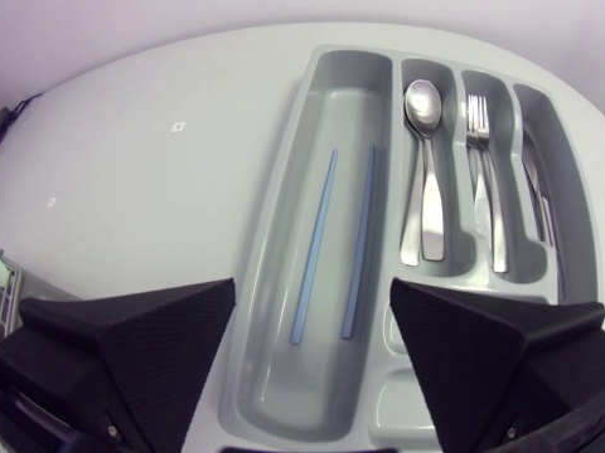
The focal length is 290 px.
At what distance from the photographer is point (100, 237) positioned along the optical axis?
10.25 inches

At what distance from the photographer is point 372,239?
0.22 meters

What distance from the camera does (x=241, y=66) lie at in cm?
36.1

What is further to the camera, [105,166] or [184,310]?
[105,166]

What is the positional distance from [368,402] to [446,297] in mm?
110

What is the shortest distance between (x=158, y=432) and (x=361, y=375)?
5.07 inches

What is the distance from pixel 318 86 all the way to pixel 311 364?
9.85 inches

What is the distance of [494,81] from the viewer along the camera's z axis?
0.23 m

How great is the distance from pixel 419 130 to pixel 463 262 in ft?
0.49

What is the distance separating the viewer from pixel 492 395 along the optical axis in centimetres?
4.6

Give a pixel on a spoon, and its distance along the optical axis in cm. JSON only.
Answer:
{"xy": [425, 150], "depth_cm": 25.1}

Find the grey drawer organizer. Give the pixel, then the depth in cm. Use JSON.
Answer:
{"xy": [281, 206], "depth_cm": 20.3}

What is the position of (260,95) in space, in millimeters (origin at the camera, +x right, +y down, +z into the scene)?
(-53, -161, 323)

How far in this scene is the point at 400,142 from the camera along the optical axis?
20.0cm

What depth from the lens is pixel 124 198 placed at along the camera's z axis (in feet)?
0.92

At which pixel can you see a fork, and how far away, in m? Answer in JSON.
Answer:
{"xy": [487, 176], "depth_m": 0.232}

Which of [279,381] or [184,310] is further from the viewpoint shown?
[279,381]

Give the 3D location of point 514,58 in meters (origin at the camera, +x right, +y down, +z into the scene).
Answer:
(0.370, -0.292, 0.332)

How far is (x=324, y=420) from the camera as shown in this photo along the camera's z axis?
0.545 feet

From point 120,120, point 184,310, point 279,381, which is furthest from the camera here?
point 120,120

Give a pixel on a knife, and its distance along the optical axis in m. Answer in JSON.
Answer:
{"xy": [535, 189], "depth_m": 0.217}
